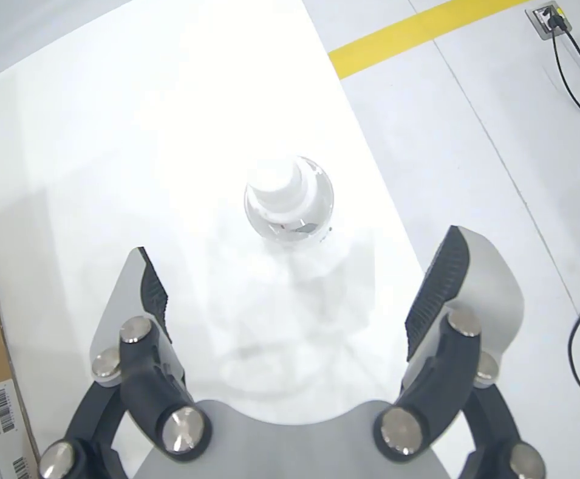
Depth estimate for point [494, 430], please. Around 69 millimeters.
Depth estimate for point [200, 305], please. Around 229 millimeters.
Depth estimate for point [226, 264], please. Around 227 millimeters.
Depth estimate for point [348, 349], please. Around 214 millimeters.
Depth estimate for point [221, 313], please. Around 227 millimeters.
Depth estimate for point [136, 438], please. Around 233 millimeters.
